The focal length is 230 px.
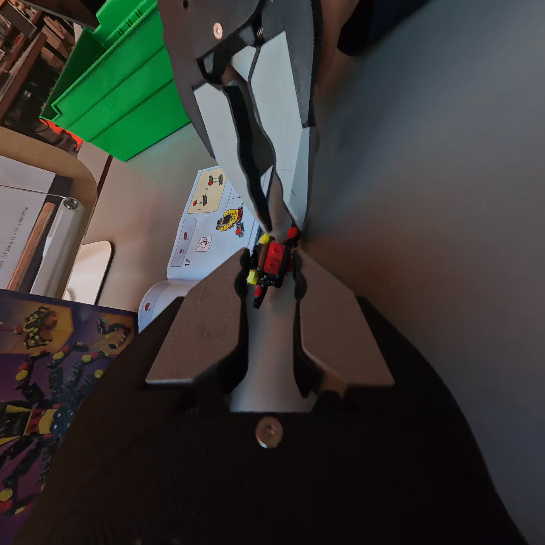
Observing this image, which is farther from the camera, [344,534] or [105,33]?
[105,33]

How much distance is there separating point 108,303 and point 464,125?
369 mm

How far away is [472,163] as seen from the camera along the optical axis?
13.9 cm

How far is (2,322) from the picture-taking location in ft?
0.47

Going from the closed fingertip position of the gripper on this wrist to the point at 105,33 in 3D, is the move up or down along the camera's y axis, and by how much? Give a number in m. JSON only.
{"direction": "up", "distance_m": 0.377}

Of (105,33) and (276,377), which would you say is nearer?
(276,377)

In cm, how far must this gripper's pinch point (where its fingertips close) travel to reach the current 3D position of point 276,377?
8.5

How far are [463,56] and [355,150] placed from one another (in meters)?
0.09

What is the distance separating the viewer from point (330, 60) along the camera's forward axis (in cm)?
13.8

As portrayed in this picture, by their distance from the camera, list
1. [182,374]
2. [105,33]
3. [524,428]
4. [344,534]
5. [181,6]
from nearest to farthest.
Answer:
[344,534] < [182,374] < [524,428] < [181,6] < [105,33]

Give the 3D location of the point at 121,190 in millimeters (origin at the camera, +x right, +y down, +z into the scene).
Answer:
(-235, -129, 357)

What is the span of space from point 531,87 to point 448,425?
203 mm

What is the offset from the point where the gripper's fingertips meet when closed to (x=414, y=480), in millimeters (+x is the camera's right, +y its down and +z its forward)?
(27, 54, -109)

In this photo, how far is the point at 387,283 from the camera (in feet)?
0.46

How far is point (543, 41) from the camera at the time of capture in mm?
142

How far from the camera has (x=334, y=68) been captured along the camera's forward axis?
0.725 feet

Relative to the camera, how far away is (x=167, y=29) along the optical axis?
0.13m

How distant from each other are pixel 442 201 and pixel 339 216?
0.06 m

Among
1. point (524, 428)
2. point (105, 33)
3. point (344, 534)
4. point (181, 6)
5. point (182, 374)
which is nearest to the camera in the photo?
point (344, 534)

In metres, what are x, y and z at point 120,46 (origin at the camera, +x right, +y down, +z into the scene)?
(-0.155, -0.230, 0.233)

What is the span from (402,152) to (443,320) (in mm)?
118

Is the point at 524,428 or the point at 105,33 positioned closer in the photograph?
the point at 524,428

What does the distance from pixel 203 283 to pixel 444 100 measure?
205 mm

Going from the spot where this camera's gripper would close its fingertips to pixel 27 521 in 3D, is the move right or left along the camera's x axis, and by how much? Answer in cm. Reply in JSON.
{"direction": "left", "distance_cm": 4.4}

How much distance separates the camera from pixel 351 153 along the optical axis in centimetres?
18.2

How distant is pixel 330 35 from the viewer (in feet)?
0.42

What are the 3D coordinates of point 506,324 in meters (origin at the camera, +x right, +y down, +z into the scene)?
(0.113, 0.025, 0.110)
